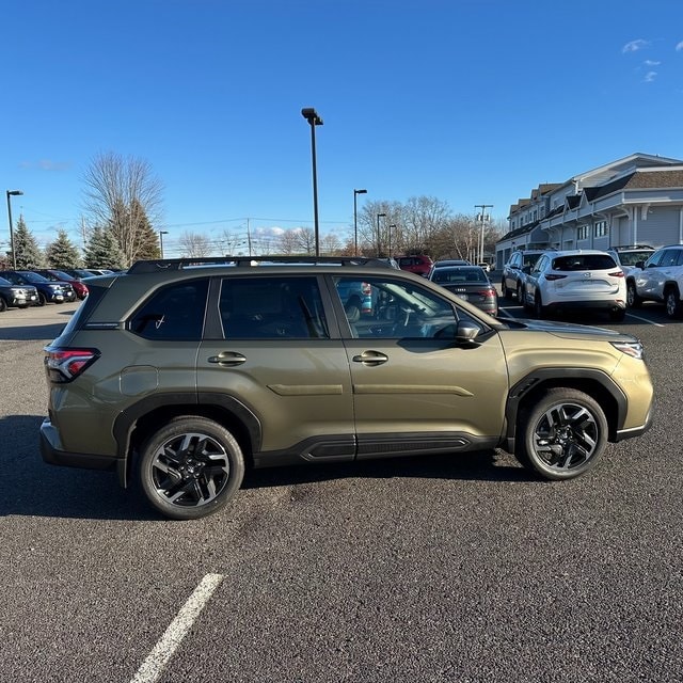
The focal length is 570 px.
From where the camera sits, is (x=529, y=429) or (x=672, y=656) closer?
(x=672, y=656)

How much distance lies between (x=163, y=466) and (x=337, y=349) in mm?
1410

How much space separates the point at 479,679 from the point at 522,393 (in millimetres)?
2216

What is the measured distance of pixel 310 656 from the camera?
8.25 feet

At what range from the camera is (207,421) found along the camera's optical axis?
3.87 m

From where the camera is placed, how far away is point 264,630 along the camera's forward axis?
2.71 metres

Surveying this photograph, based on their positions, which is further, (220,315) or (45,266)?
(45,266)

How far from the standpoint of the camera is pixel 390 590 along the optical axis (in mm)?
3006

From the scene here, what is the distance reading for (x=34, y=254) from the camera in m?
56.6

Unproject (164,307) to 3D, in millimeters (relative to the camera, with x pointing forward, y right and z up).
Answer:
(3932, -1216, 232)

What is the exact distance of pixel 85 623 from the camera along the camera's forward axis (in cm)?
280

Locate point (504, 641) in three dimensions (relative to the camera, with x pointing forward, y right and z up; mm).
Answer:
(2574, 734, -1355)

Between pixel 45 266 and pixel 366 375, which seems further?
pixel 45 266

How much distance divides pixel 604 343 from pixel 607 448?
1.19 m

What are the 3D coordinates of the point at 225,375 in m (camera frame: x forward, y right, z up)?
(3.79, -0.77, -0.22)

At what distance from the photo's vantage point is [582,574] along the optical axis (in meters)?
3.10

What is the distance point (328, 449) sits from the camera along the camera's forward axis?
3.95 m

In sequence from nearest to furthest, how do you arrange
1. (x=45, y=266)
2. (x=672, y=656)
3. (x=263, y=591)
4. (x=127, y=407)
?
(x=672, y=656) < (x=263, y=591) < (x=127, y=407) < (x=45, y=266)

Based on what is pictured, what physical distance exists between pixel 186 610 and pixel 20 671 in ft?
2.41

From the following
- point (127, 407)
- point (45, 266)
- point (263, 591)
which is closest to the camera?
point (263, 591)

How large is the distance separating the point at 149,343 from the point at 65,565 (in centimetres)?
142

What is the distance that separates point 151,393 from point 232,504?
3.44 ft

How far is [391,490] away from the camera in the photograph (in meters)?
4.27
